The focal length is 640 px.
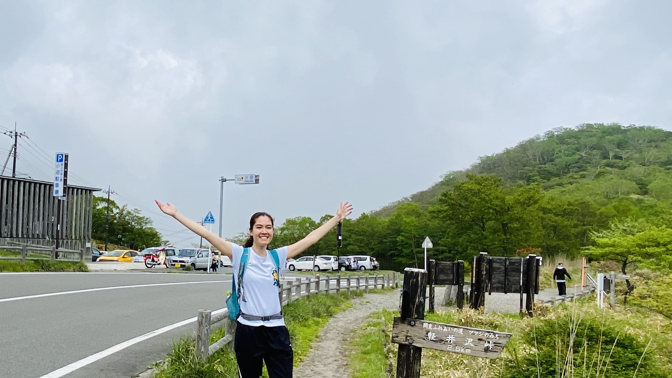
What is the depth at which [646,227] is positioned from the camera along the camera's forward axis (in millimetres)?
18156

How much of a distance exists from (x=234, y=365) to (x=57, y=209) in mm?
25704

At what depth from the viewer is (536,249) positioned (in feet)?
182

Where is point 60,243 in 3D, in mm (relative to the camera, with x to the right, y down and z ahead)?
(-13268, 2643, 29088)

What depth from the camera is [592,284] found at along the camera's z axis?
24.7 meters

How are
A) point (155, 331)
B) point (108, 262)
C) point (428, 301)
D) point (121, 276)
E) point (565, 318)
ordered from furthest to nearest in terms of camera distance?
point (108, 262), point (121, 276), point (428, 301), point (155, 331), point (565, 318)

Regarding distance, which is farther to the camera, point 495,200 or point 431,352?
point 495,200

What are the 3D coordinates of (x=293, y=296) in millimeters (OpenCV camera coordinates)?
(-1076, 2607, 15295)

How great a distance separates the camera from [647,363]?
21.8 feet

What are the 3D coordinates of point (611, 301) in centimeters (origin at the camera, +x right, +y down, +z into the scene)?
(868, 367, 2211)

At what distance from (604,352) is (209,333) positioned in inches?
153

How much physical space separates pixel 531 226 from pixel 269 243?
173ft

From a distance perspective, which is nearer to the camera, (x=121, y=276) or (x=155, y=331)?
(x=155, y=331)

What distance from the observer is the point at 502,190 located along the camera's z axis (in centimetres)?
5638

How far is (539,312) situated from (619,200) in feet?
210

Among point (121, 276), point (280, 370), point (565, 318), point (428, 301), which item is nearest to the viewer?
point (280, 370)

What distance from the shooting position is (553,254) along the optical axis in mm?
57190

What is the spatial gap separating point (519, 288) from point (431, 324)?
12366 mm

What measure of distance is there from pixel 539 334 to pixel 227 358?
3336 millimetres

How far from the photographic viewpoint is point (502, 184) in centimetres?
5999

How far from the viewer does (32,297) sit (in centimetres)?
1211

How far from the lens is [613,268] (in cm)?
4111

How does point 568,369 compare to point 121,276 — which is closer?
point 568,369
